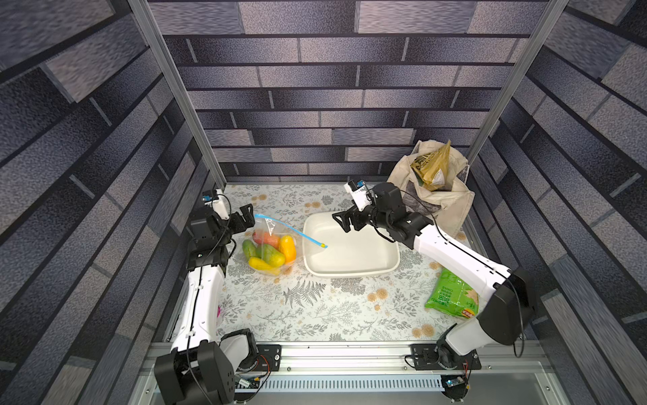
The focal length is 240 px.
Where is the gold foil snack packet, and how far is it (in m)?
(429, 168), 0.948 m
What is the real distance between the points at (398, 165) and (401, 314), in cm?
53.9
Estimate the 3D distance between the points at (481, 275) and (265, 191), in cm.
98.1
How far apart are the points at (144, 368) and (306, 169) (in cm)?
94.2
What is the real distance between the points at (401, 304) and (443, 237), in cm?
42.4
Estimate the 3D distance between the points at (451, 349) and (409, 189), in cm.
55.8
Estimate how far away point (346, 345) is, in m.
0.793
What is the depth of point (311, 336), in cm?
79.8
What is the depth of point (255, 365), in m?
0.738
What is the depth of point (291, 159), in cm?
117.1
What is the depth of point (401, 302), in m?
0.867
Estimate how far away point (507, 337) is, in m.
0.444
